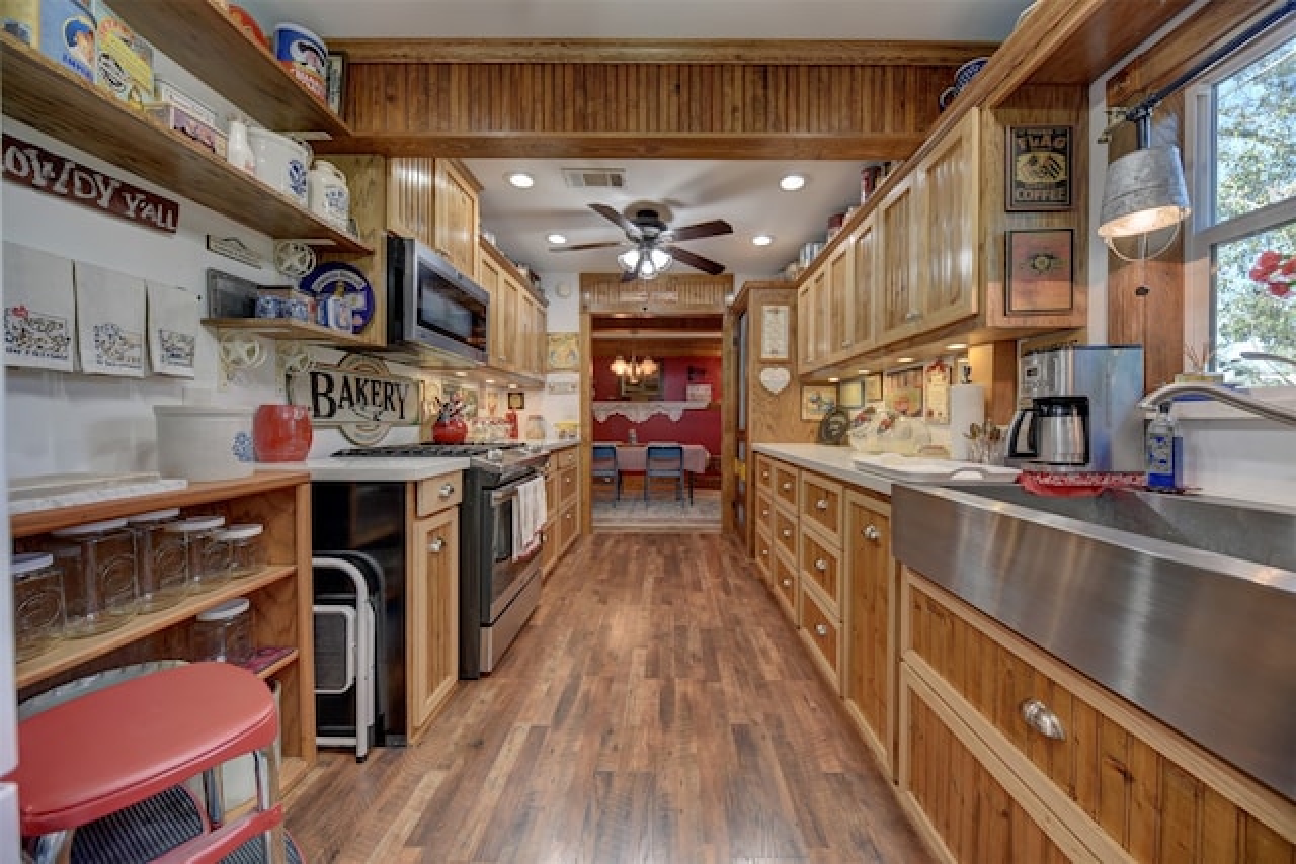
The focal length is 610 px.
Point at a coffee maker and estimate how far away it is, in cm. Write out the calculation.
Location: (1078, 409)
Opposite edges: (1005, 460), (1141, 367)
Span in the image = sqrt((1141 - 1005)^2 + (460 - 367)^2) = 165 px
Real span: about 40.9 cm
Depth = focal length * real span / span in the image = 610 * 40.9 / 165 = 151.2 cm
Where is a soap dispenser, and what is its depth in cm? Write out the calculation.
Location: (1165, 452)
Opposite edges: (1163, 403), (1165, 490)
Span in the image = sqrt((1165 - 1163)^2 + (490 - 403)^2) = 87 px
Real span: about 19.9 cm
Depth = focal length * real span / span in the image = 610 * 19.9 / 87 = 139.5 cm
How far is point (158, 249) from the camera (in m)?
1.540
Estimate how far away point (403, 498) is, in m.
1.740
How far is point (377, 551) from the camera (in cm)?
174.2
